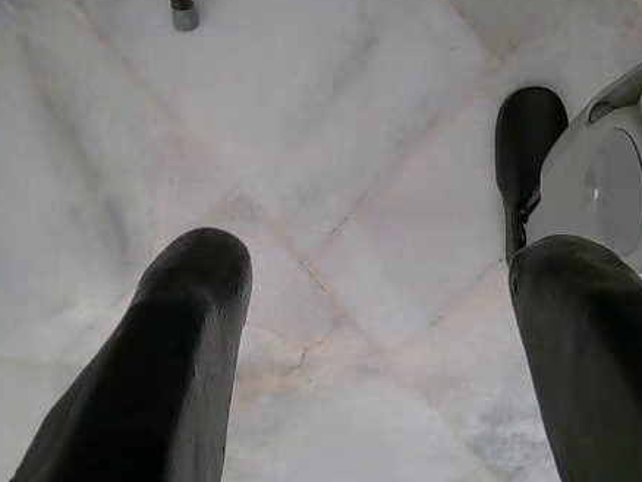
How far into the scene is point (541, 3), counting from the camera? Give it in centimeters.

55.3

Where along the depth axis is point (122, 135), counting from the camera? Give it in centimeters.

64.0

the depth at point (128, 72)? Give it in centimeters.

62.3

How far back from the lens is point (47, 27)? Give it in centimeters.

62.5

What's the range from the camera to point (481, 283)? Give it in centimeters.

62.0

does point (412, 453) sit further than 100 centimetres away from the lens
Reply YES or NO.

NO

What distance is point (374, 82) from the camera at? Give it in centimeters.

59.2

